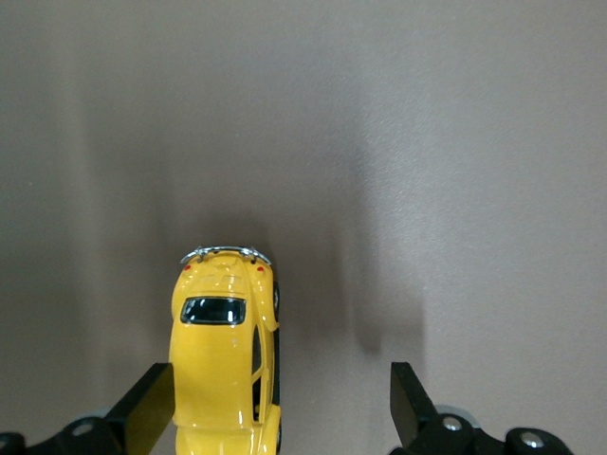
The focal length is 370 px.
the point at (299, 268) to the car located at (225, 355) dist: 5.2 centimetres
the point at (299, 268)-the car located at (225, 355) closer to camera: The car located at (225, 355)
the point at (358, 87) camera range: 16.6 centimetres
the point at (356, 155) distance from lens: 16.9 centimetres
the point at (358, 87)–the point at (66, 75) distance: 13.6 centimetres
